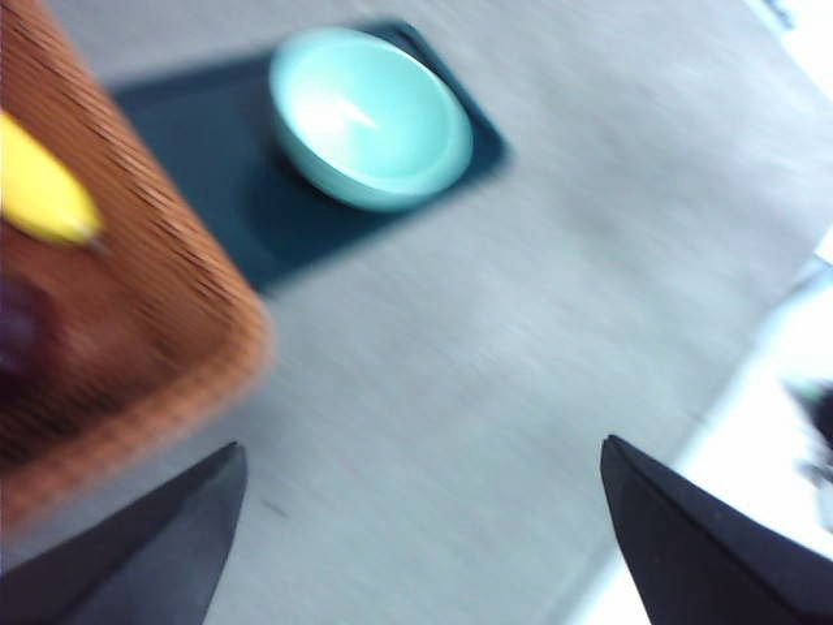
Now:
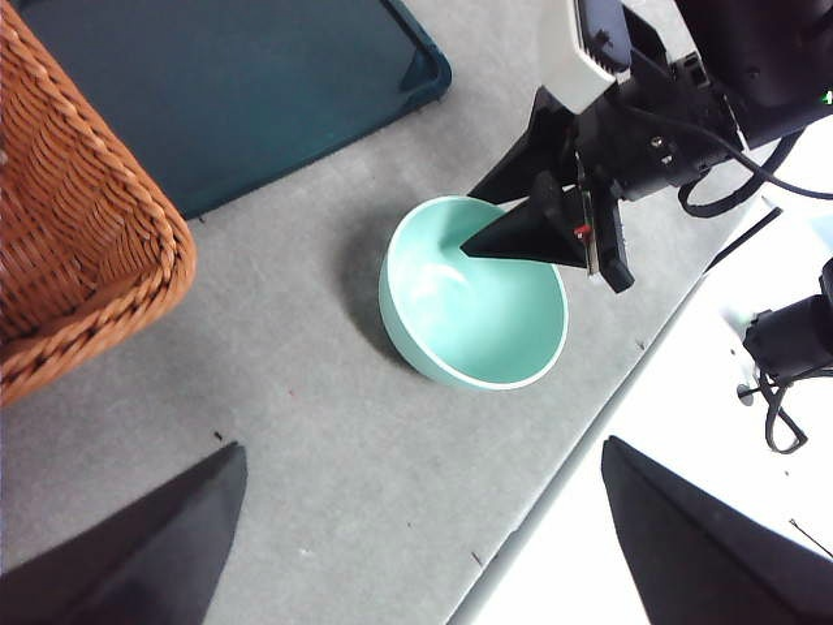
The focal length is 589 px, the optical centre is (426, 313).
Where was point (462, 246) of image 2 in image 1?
moved
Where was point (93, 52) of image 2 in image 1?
[181, 144]
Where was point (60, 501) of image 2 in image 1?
hidden
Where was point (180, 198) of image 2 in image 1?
[252, 277]
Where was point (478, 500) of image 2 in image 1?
[524, 580]
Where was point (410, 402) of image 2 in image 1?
[459, 477]
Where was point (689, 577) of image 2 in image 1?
on the gripper
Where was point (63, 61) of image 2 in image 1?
[155, 152]
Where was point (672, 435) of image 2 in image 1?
hidden
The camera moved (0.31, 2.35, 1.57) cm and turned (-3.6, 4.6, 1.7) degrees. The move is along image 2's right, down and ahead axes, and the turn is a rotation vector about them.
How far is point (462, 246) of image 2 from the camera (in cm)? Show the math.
In image 1: it moved, so can't triangulate
Depth by eye ≈ 36.6 cm
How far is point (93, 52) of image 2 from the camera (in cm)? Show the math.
In image 1: (181, 144)
Lens distortion: small
Without the rotation = (181, 144) rotated by (3.6, -4.6, -1.7) degrees = (112, 104)
Parallax in y = 104 − 52 = 52 px
Pixels from centre = 104 − 313 = -209 px
Depth = (focal length × move down − pixels from centre × move ahead) ÷ parallax = (589 × 2.35 − (-209) × 1.57) ÷ 52 = (1384.15 − (-328.13)) ÷ 52 = 1712.28 ÷ 52 = 32.9 cm
